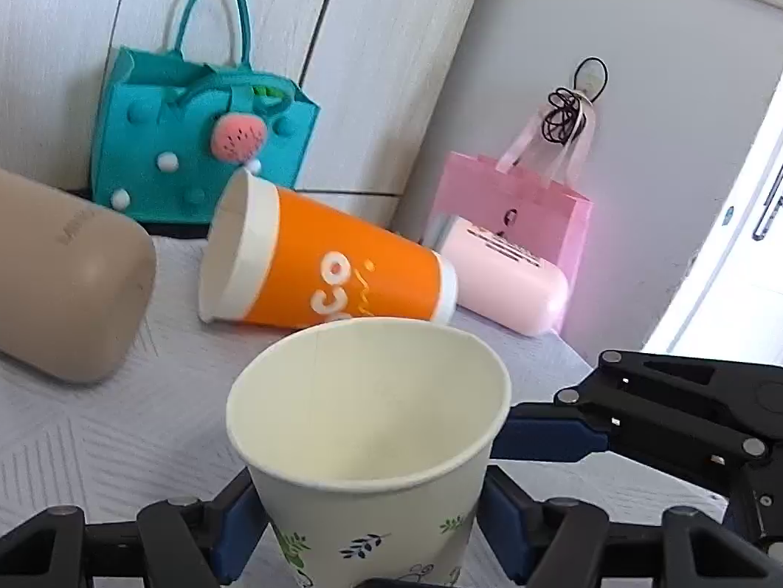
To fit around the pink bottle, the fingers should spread 58 millimeters.
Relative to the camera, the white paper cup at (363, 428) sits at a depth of 153 millimeters.
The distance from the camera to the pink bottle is 386 millimeters.
